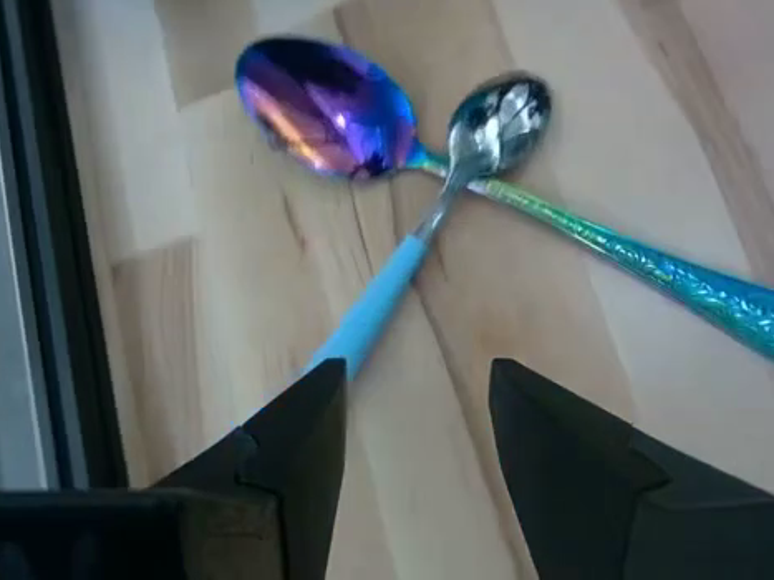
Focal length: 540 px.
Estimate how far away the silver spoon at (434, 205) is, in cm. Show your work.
Physical size: about 12.4 cm
Opposite edges: (308, 366), (534, 78)
Apparent size = sqrt((534 - 308)^2 + (366 - 78)^2) = 366 px
Depth = focal length * physical size / apparent size = 540 * 12.4 / 366 = 18.3 cm
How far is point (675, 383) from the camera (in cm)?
16.1
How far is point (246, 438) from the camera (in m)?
0.071
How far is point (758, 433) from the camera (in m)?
0.154
